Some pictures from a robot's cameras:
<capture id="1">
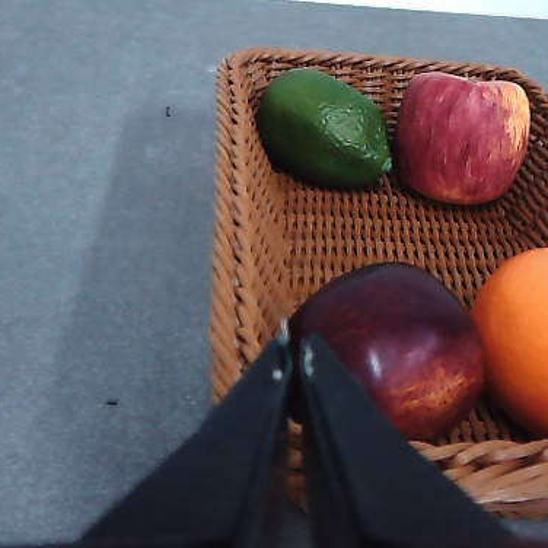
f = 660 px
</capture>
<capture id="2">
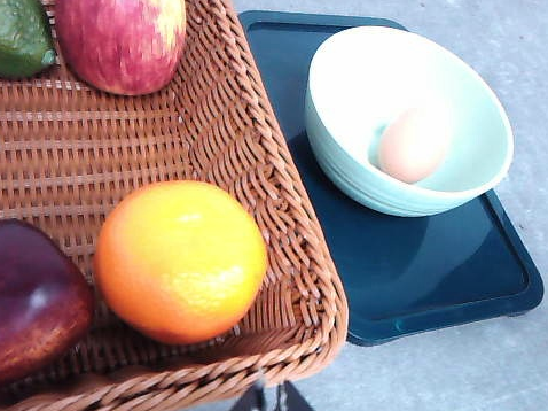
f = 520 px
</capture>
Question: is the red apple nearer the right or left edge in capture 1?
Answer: right

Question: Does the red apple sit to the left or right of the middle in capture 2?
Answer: left

